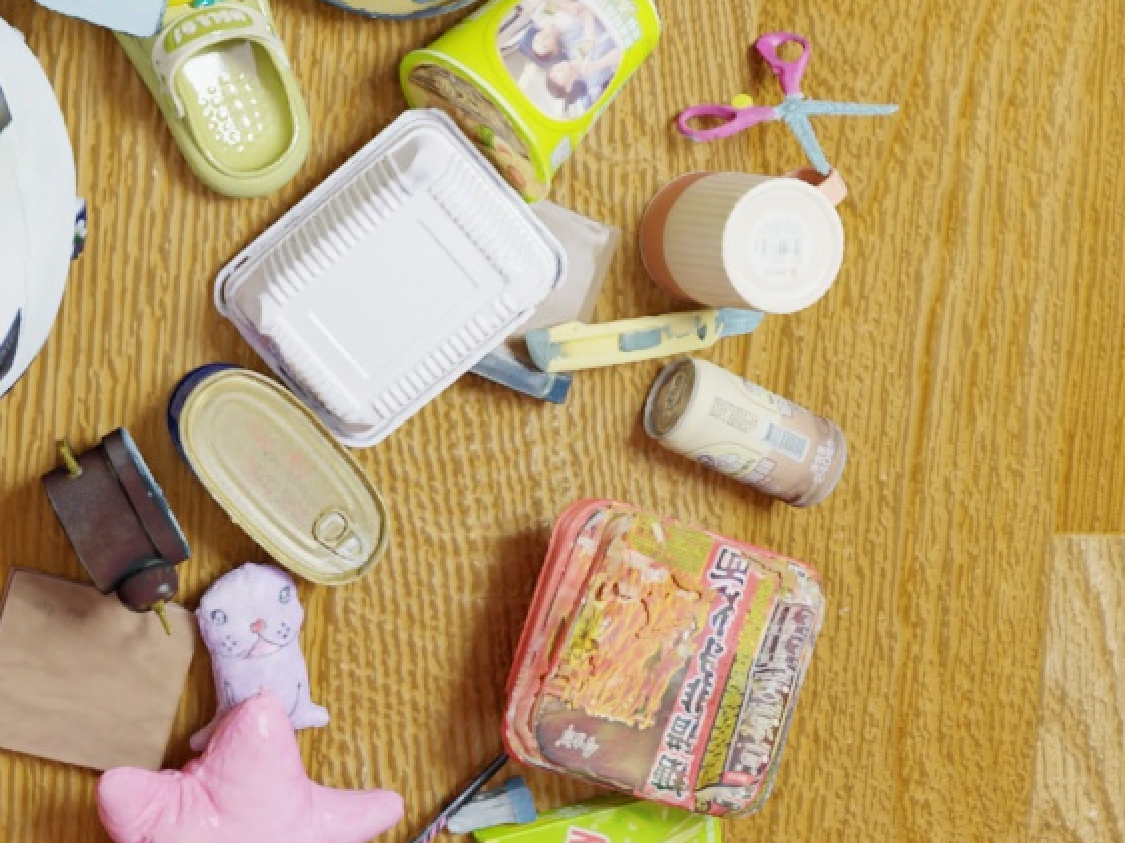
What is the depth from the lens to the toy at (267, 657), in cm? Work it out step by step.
Edge pixels: (277, 566), (196, 751)
Physical size across the line of sight ~ 11.5 cm
Apparent size = sqrt((277 - 196)**2 + (751 - 566)**2) = 202 px
Focal length ~ 1840 px
Depth = focal length * physical size / apparent size = 1840 * 11.5 / 202 = 104.8 cm
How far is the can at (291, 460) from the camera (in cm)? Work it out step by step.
Edge pixels: (185, 375), (370, 570)
Physical size across the line of sight ~ 15.3 cm
Apparent size = sqrt((370 - 185)**2 + (570 - 375)**2) = 269 px
Depth = focal length * physical size / apparent size = 1840 * 15.3 / 269 = 104.7 cm
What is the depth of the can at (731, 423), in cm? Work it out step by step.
Edge pixels: (651, 388), (841, 476)
Physical size across the line of sight ~ 12.9 cm
Apparent size = sqrt((841 - 651)**2 + (476 - 388)**2) = 209 px
Depth = focal length * physical size / apparent size = 1840 * 12.9 / 209 = 113.6 cm
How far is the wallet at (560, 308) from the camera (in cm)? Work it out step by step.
Edge pixels: (583, 216), (516, 393)
Physical size across the line of sight ~ 11.3 cm
Apparent size = sqrt((583 - 516)**2 + (393 - 216)**2) = 189 px
Depth = focal length * physical size / apparent size = 1840 * 11.3 / 189 = 110.0 cm
